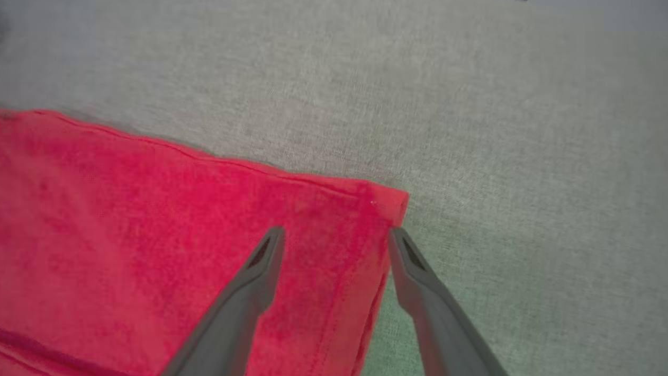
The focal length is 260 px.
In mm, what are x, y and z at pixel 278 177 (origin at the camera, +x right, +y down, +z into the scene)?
(-29, -6, 135)

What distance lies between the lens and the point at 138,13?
164mm

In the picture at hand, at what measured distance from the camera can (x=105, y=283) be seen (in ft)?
0.41

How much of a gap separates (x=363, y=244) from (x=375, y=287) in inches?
0.82

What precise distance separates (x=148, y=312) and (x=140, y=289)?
1.2cm

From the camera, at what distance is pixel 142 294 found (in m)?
0.12

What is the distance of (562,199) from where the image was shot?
0.14 metres

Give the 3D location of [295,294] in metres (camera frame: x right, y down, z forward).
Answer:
(-0.018, 0.051, 0.125)

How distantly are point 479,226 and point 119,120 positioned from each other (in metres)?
0.20

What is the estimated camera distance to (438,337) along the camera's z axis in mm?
63

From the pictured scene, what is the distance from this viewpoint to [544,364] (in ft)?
0.40

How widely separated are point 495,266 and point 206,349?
0.433ft

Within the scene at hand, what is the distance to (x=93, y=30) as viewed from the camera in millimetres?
160

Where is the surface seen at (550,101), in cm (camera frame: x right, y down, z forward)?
(12.9, -5.2, 15.3)

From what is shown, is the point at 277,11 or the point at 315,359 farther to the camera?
the point at 277,11

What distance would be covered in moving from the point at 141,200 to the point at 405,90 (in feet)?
0.51

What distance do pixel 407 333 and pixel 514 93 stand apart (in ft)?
0.48

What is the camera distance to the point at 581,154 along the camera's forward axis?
14.6 centimetres

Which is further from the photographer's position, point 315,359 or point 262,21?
point 262,21

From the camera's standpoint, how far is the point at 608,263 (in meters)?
0.13
